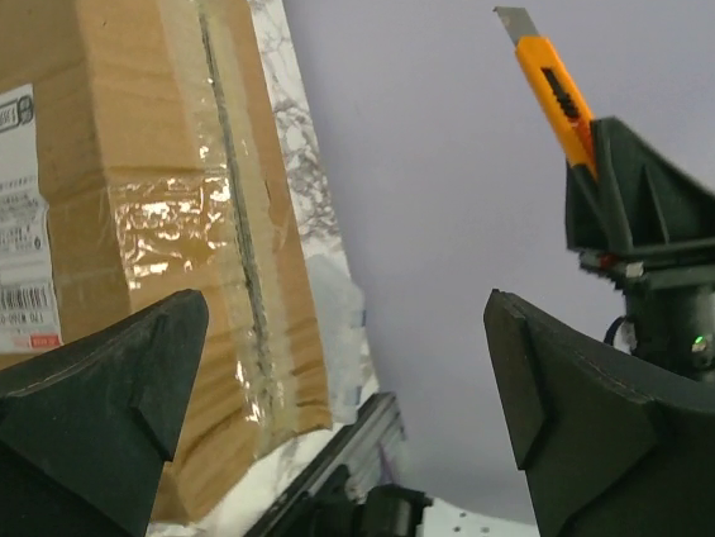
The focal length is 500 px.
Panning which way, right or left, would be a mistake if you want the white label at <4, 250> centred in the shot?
Right
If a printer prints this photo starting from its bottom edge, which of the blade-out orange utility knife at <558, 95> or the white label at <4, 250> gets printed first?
The white label
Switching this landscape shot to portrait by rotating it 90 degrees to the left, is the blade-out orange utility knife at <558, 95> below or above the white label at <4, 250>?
Above
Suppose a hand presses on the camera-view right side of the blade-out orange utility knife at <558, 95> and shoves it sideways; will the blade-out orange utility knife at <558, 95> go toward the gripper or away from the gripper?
Toward the gripper
